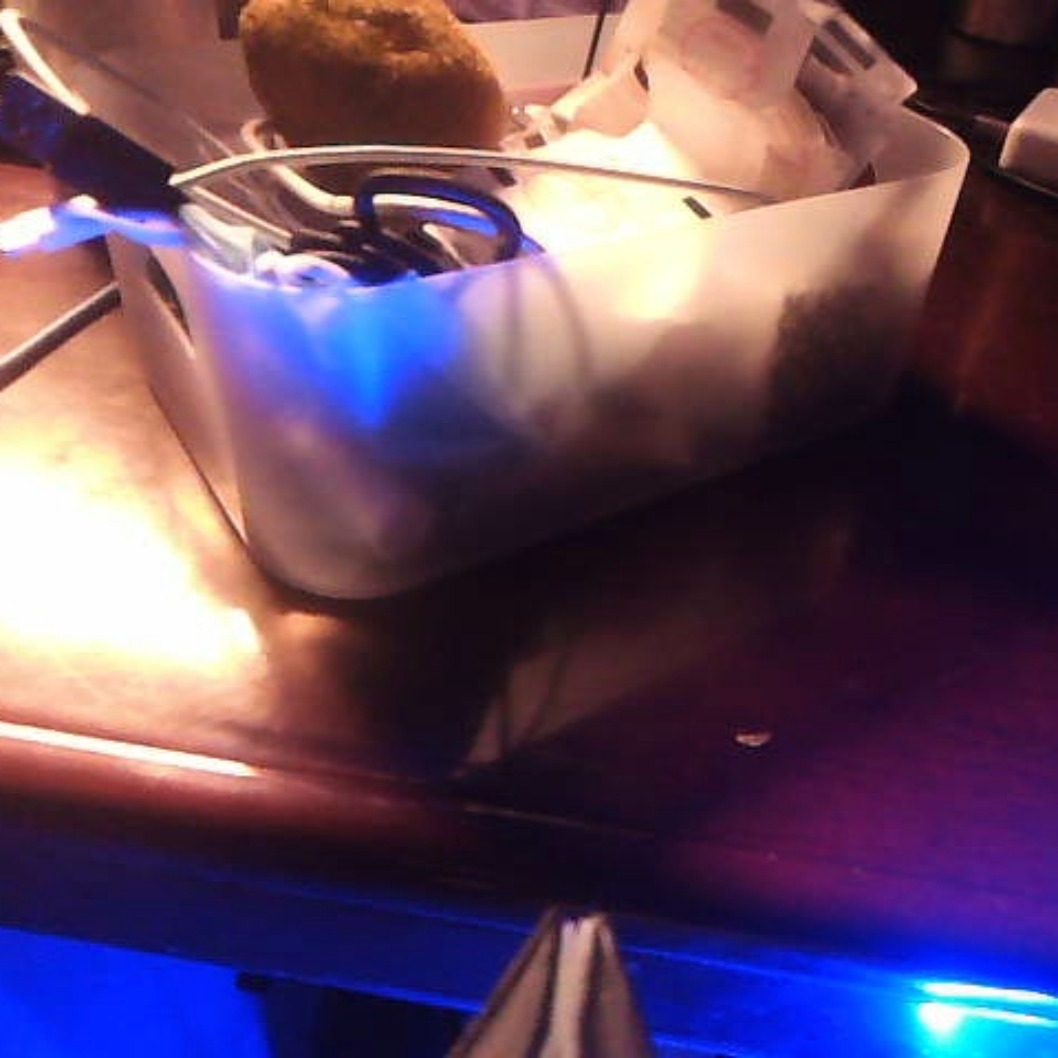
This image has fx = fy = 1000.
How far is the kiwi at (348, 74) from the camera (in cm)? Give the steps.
Actual size ≈ 6.3 cm
Edges: (247, 74), (497, 74)
Size in pixels = 497 − 247 = 250 px
Distance = focal length × actual size ÷ size in pixels = 1000 × 6.3 ÷ 250 = 25.2 cm
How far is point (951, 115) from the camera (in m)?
0.547
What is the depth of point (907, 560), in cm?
28.0
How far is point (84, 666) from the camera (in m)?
0.219
